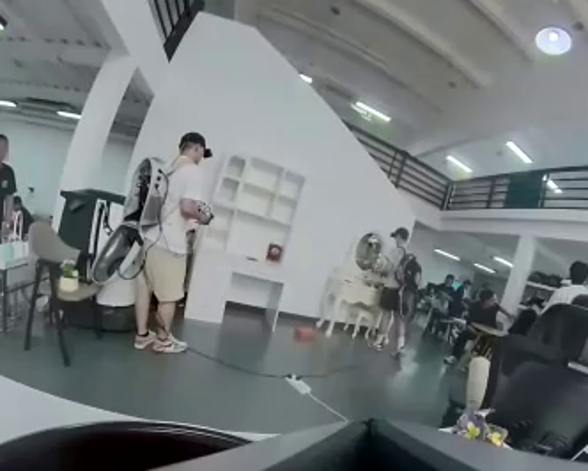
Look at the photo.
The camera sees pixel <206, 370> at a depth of 193.2cm.
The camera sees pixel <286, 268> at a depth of 375.9cm.
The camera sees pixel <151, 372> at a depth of 171.9cm.
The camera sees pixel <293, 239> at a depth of 377.0cm.
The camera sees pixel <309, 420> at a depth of 153.3cm.
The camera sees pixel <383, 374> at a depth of 249.9cm.
